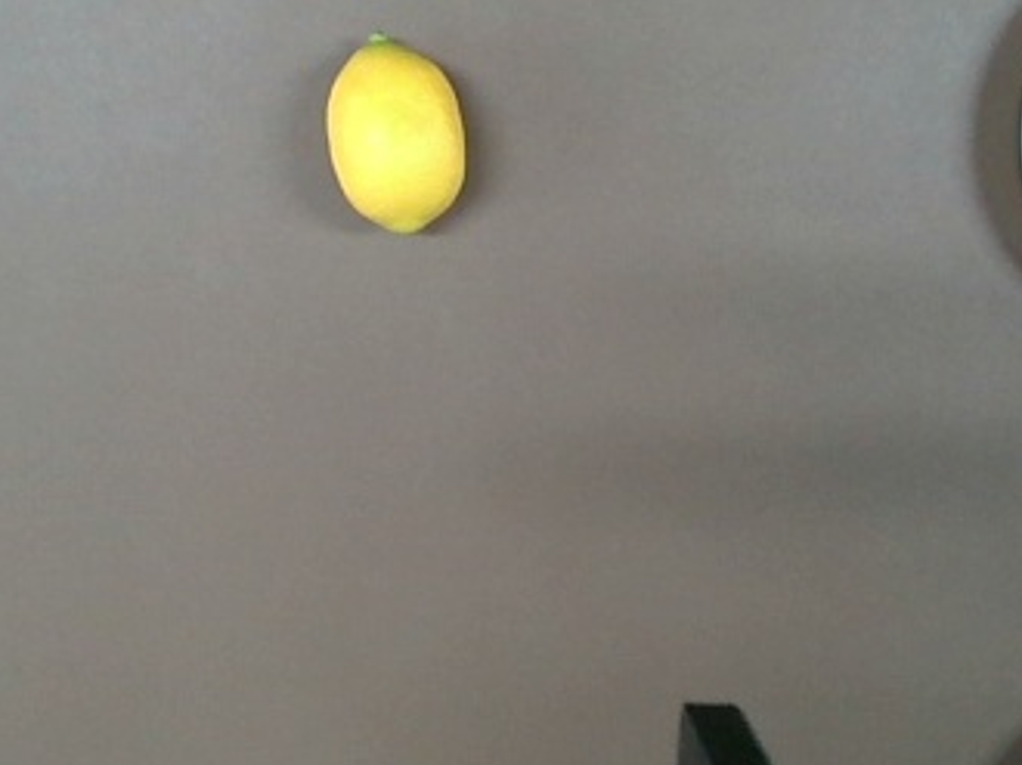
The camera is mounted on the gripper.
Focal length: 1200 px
Operator: What is the length of the lemon seen at 388,116 at its widest or tallest, whichever is longer?
Robot: The physical length of the lemon seen at 388,116 comes to roughly 8.7 centimeters.
Operator: How much is the width of the lemon seen at 388,116?
Robot: The width of the lemon seen at 388,116 is 6.0 centimeters.
Operator: From where this photo was taken, how far away is the lemon seen at 388,116?
Robot: From the lens, the lemon seen at 388,116 is about 53.7 centimeters away.
